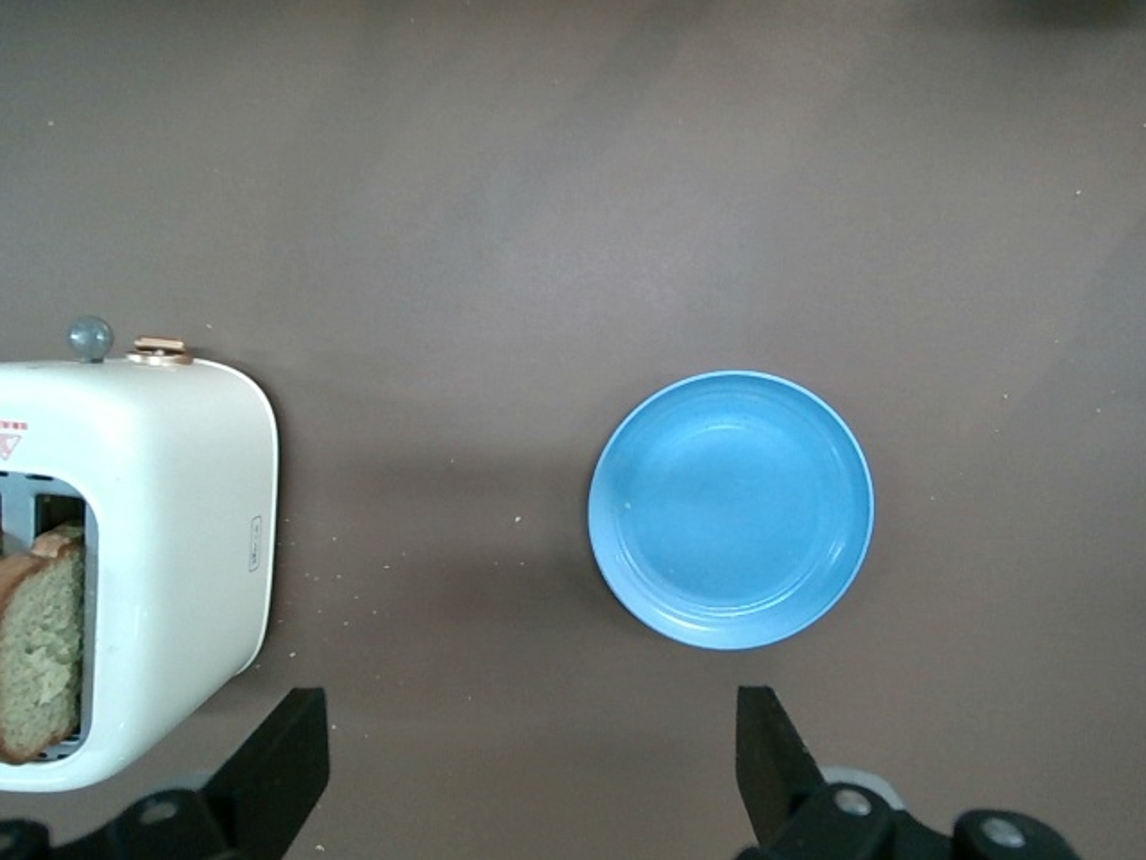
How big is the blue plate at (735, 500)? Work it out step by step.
Actual span ~ 19.8 cm
Edge pixels: (590, 509), (872, 509)
Apparent span = 872 - 590 = 282 px
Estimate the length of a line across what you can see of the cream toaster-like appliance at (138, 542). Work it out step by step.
Actual span ~ 24.7 cm
Edge pixels: (138, 341), (138, 755)
Apparent span = 755 - 341 = 414 px
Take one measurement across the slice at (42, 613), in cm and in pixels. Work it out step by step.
Actual span ~ 10.7 cm
Edge pixels: (42, 536), (42, 751)
Apparent span = 751 - 536 = 215 px
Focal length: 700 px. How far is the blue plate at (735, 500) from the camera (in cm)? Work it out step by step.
Depth = focal length * actual span / apparent span = 700 * 19.8 / 282 = 49.1 cm
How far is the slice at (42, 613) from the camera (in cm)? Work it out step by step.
Depth = focal length * actual span / apparent span = 700 * 10.7 / 215 = 34.8 cm
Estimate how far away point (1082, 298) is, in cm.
49.2
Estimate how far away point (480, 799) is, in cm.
53.5
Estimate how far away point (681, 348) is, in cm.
49.4
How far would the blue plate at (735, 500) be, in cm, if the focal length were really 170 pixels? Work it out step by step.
Depth = focal length * actual span / apparent span = 170 * 19.8 / 282 = 11.9 cm
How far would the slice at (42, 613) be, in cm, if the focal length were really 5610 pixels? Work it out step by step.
Depth = focal length * actual span / apparent span = 5610 * 10.7 / 215 = 279.2 cm
